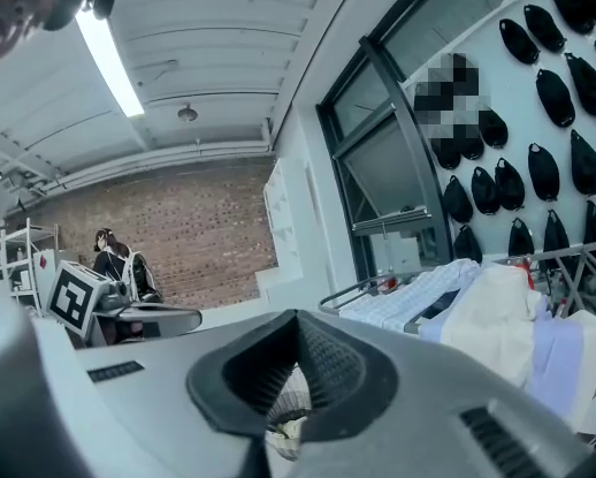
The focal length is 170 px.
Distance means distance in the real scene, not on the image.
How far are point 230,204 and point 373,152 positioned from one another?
79.38 inches

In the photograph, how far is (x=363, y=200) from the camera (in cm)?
175.7

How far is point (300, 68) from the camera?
1.26 m

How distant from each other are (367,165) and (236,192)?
74.01 inches

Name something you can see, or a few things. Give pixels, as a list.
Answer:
- basket (285,404)

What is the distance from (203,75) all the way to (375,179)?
2063 mm

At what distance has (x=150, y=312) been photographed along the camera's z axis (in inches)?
6.45

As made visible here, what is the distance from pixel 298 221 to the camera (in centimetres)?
159.3

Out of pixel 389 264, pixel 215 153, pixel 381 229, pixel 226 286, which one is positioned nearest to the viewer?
pixel 381 229

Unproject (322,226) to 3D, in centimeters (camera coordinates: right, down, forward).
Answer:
(24.4, -12.4, 168.9)

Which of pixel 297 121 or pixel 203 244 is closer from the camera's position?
pixel 297 121

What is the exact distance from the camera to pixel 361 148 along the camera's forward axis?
58.01 inches

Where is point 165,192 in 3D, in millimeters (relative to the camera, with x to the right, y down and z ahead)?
(-1960, -648, 2117)

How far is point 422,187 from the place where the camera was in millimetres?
920

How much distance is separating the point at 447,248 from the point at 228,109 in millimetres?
2681

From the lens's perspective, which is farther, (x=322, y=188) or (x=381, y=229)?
(x=322, y=188)

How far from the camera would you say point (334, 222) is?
1705 millimetres

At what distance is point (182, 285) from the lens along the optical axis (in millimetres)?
2165
